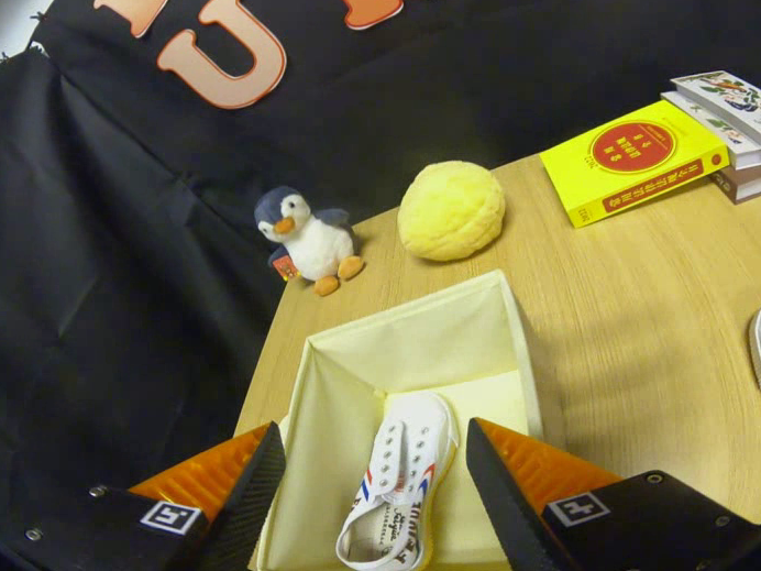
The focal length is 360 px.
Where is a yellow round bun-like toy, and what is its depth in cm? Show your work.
Position in the image: (451, 210)
Edges: (398, 211), (506, 211)
Size in the image = 506 - 398 = 108 px
Actual size ≈ 15.4 cm
Depth = focal length * actual size / size in the image = 360 * 15.4 / 108 = 51.3 cm
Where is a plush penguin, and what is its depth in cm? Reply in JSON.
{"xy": [311, 241], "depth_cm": 62.9}
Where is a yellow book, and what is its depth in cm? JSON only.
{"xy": [630, 161], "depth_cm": 37.7}
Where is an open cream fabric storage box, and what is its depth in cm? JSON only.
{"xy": [337, 390], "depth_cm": 33.5}
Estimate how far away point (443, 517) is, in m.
0.27
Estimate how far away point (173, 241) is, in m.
0.89
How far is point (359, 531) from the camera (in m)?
0.27
